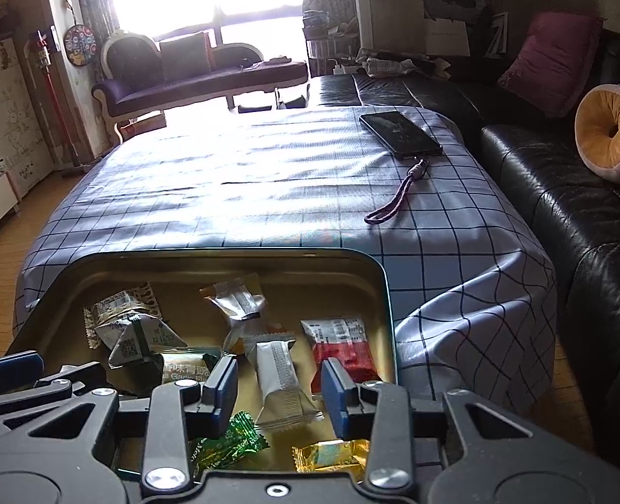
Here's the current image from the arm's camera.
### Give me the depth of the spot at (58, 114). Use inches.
around 88.9in

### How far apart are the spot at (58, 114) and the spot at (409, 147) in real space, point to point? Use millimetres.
around 2801mm

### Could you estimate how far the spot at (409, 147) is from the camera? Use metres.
around 0.528m

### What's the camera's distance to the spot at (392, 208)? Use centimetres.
around 42.5cm

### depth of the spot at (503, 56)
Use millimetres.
around 2033mm

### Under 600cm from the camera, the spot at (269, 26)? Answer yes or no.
yes

